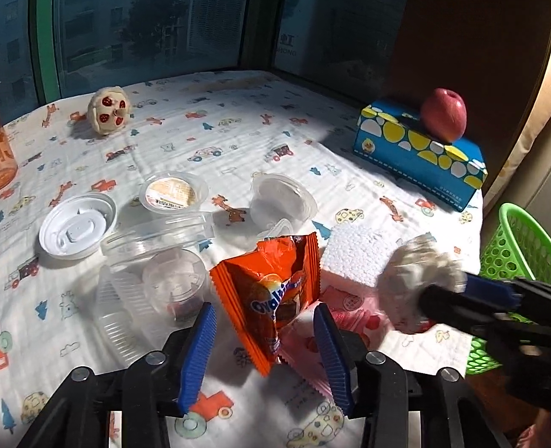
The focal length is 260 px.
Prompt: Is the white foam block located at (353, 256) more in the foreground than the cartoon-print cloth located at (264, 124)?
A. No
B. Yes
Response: B

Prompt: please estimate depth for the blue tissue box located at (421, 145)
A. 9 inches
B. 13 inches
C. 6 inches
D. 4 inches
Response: B

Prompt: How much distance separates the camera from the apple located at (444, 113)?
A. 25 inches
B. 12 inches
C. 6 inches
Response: B

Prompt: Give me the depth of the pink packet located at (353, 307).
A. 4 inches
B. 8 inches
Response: B

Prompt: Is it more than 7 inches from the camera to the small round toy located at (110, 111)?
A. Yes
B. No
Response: A

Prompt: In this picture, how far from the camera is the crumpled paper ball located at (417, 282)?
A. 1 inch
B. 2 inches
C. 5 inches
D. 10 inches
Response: C

